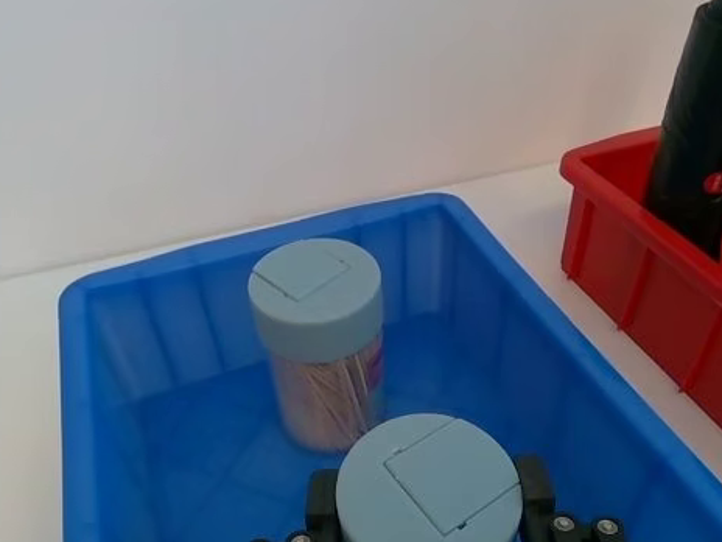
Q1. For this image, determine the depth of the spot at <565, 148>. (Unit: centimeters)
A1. 45.0

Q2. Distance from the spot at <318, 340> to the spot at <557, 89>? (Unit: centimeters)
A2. 29.6

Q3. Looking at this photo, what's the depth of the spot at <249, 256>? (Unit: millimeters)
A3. 261

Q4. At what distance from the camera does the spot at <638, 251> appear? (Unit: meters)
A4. 0.282

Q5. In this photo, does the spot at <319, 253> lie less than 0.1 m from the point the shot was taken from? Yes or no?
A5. No

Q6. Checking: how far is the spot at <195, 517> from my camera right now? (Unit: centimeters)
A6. 23.8

